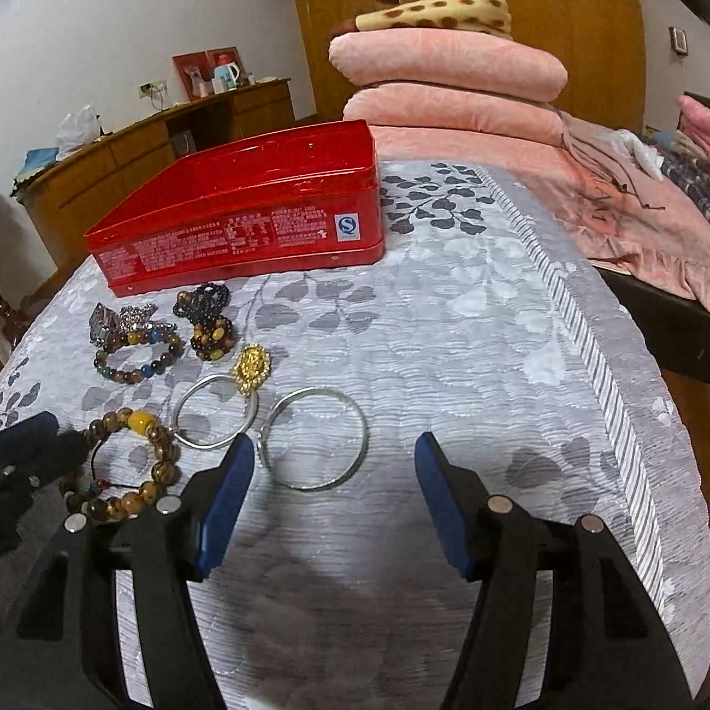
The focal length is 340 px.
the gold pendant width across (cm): 2.5
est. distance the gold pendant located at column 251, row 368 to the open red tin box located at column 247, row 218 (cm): 10.3
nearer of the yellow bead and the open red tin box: yellow bead
